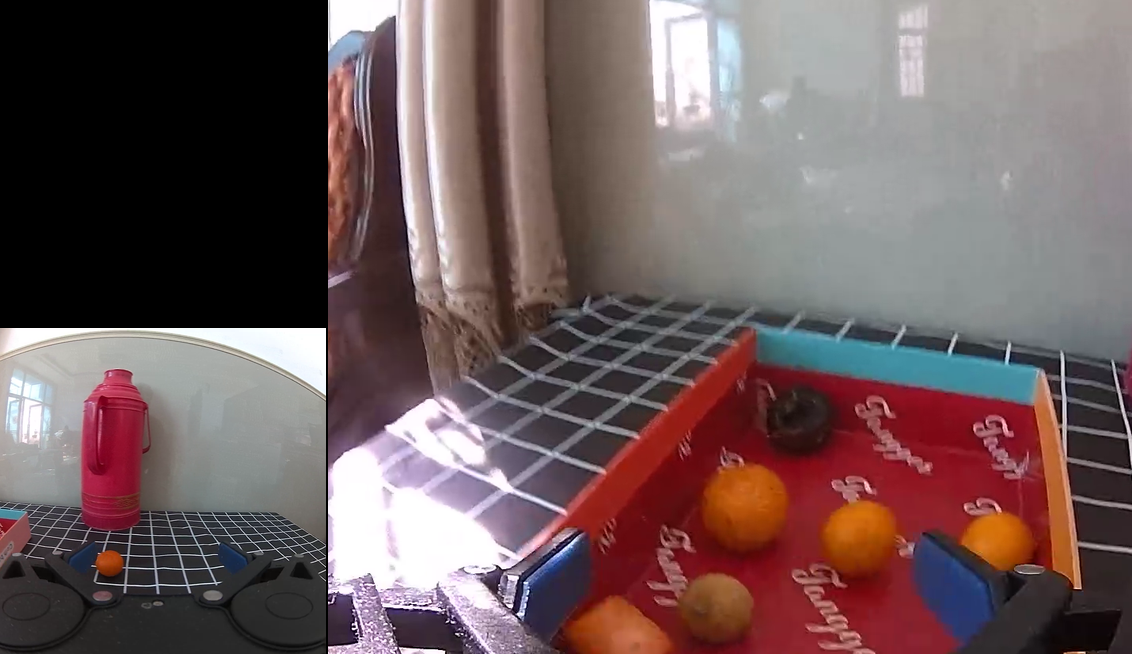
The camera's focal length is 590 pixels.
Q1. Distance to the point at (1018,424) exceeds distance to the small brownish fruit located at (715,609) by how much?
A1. 10 centimetres

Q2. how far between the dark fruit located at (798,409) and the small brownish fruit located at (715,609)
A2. 14 centimetres

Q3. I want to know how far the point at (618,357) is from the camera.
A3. 46 centimetres

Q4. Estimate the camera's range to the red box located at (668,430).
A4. 26 centimetres

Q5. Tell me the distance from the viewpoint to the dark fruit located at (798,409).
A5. 32 centimetres

